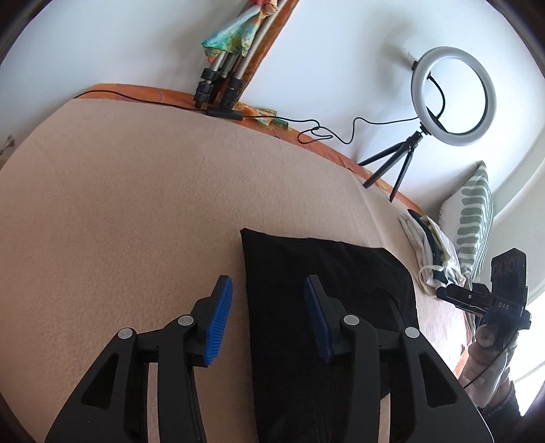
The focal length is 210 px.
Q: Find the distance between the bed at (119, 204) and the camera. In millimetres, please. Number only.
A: 156
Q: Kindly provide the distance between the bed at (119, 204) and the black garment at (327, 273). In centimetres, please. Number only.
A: 21.3
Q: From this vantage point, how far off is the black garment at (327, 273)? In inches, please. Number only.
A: 8.0
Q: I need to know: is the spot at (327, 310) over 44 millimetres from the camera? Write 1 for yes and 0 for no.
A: 1
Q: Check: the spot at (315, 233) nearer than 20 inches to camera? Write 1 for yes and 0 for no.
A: 1
